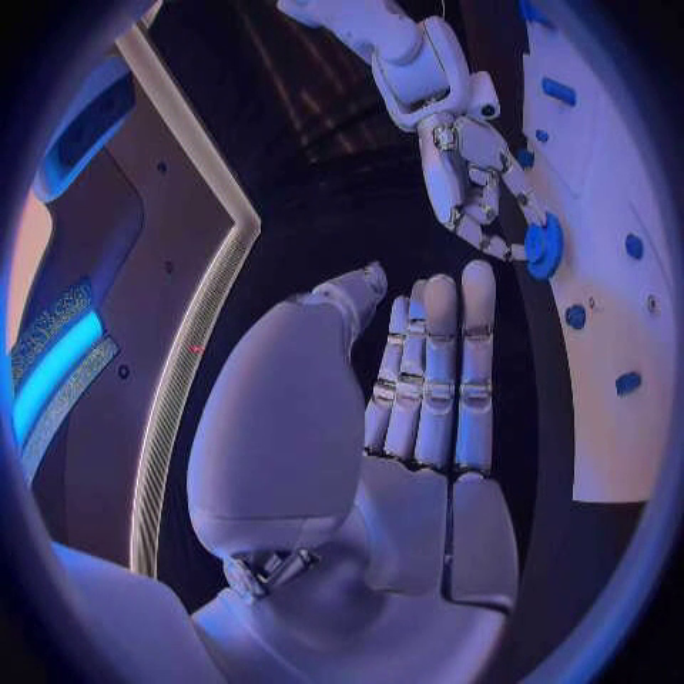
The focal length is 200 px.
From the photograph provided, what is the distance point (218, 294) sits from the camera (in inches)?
54.15

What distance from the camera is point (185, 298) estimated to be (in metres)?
1.156
